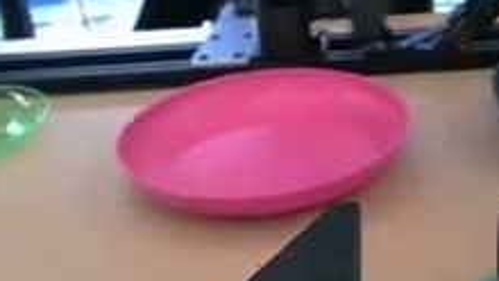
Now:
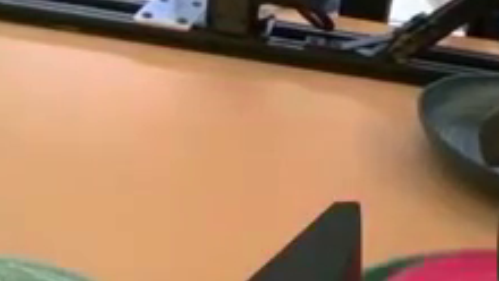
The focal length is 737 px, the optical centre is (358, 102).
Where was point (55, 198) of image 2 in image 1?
[162, 258]
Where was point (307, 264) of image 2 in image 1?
on the gripper
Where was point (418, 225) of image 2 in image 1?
out of view
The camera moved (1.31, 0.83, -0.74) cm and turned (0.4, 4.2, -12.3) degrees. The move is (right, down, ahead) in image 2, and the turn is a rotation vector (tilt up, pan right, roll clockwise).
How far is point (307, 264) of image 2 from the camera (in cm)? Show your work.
Same point in image 1: it moves with the camera, so can't triangulate
Depth by eye ≈ 8.2 cm
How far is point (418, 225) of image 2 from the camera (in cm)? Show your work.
Same point in image 1: out of view, so can't triangulate
Depth by eye ≈ 44.3 cm
